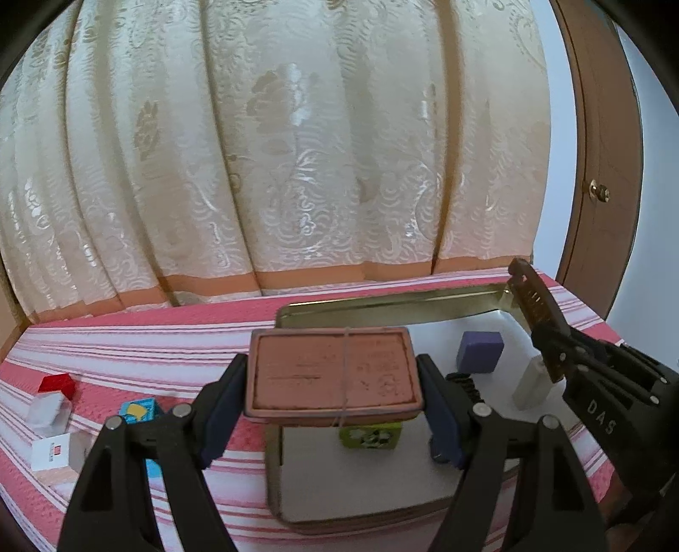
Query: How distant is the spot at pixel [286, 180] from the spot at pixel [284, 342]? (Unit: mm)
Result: 244 millimeters
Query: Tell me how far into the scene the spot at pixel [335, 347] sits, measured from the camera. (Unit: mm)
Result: 111 millimeters
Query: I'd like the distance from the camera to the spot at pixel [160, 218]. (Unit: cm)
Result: 30.1 centimeters
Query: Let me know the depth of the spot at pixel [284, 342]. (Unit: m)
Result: 0.112 meters
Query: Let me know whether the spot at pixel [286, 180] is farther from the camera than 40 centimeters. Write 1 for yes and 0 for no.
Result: 0
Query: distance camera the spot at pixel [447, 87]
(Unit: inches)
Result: 9.6 inches
